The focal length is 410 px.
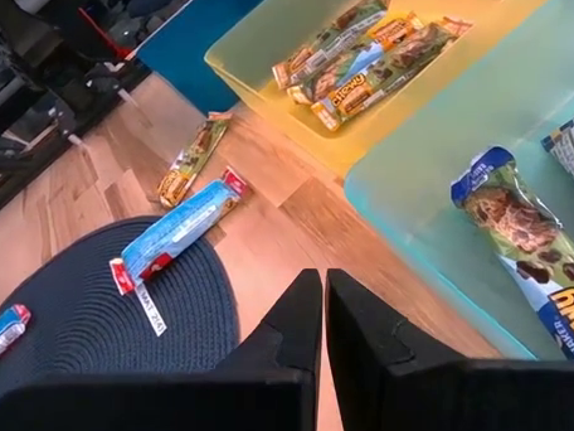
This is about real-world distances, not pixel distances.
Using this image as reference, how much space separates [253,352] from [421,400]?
0.083ft

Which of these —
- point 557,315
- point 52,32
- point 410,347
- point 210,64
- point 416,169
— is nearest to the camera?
point 410,347

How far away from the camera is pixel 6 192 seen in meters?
0.659

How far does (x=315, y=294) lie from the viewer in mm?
86

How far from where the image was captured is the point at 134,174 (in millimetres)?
487

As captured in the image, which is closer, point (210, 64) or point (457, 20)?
point (457, 20)

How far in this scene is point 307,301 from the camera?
0.269 ft

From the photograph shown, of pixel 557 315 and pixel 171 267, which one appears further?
pixel 171 267

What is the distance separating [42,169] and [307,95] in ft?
1.702

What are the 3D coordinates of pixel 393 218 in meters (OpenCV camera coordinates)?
(0.061, 0.002, 0.235)

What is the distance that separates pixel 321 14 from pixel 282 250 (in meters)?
0.290

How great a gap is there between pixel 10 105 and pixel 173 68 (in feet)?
1.967

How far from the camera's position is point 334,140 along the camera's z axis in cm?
32.1

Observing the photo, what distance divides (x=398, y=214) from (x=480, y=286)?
0.189 ft

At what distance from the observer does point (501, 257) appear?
19.6cm

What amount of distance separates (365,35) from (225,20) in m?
0.280

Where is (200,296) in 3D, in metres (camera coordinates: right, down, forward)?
(-0.065, 0.061, 0.307)

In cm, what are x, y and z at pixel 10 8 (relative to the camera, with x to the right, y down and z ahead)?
(-38.1, -28.5, 54.7)

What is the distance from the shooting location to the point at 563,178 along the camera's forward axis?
0.221m

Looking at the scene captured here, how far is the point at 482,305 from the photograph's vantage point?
0.204m

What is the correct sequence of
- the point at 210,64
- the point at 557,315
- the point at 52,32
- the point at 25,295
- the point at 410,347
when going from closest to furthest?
the point at 410,347 → the point at 557,315 → the point at 210,64 → the point at 25,295 → the point at 52,32

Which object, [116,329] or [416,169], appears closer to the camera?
[416,169]

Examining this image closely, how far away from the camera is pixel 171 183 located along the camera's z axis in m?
0.398
